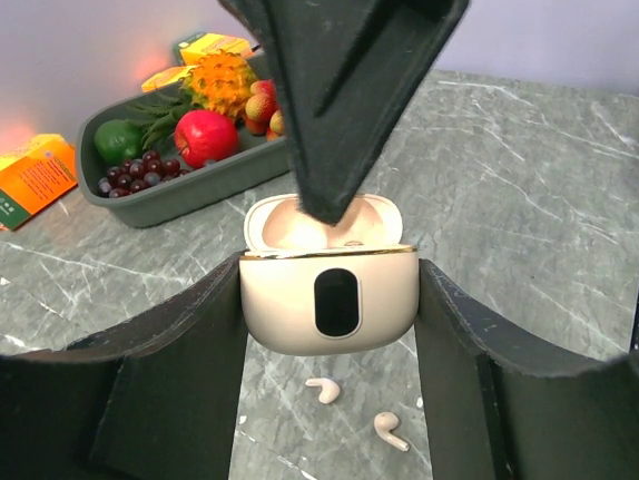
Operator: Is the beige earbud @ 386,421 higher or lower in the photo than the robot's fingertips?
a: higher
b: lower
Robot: b: lower
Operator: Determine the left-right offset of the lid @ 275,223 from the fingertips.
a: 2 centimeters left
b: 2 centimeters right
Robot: a: 2 centimeters left
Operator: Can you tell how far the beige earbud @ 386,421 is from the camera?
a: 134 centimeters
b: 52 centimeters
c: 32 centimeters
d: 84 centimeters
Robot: c: 32 centimeters
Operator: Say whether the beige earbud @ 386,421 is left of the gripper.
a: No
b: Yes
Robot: a: No
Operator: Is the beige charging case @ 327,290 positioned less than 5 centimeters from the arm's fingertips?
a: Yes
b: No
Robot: a: Yes
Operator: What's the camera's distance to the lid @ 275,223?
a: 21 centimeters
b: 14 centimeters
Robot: b: 14 centimeters
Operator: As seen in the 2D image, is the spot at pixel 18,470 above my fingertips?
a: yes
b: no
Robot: b: no
